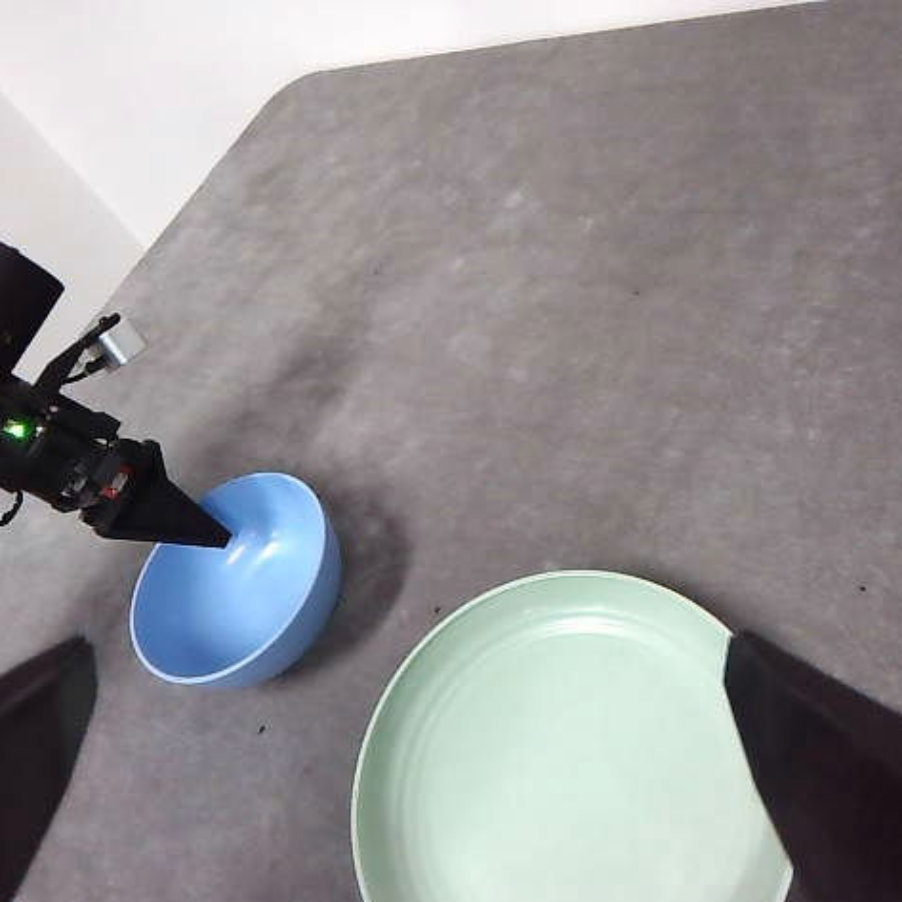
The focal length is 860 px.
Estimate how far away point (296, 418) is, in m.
0.642
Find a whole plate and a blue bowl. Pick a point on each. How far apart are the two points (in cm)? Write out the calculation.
Whole plate: pixel (553, 763), depth ≈ 40.0 cm
Blue bowl: pixel (224, 618), depth ≈ 53.5 cm
Gap across the image ≈ 18.7 cm
Depth gap = 53.5 - 40.0 = 13.5 cm
Total distance = sqrt(gap across the image^2 + depth gap^2) = sqrt(18.7^2 + 13.5^2) = 23.1 cm
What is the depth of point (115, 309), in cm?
87.7
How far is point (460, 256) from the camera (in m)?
0.665
